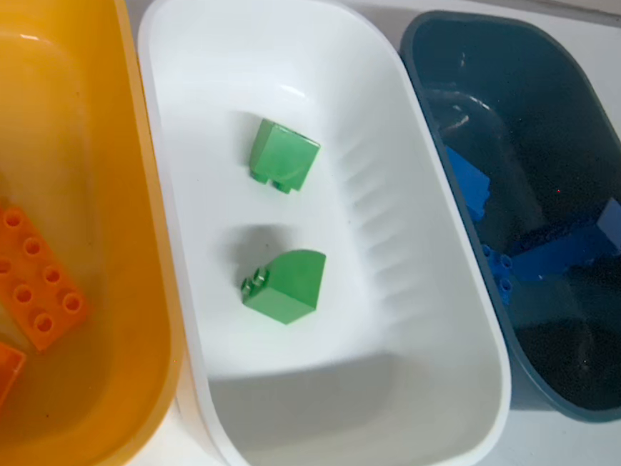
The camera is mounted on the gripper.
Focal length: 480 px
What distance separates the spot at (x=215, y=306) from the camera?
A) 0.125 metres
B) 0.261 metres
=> B) 0.261 metres
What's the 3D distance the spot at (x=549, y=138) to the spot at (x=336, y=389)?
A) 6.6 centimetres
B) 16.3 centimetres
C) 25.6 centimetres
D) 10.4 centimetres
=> C) 25.6 centimetres
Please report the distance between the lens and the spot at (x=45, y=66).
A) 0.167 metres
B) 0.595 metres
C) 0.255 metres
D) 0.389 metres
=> C) 0.255 metres
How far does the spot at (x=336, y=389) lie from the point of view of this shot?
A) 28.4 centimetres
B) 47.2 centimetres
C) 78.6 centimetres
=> A) 28.4 centimetres
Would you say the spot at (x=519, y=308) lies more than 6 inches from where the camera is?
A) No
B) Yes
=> B) Yes
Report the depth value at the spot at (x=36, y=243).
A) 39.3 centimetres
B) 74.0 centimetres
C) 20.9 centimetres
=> C) 20.9 centimetres
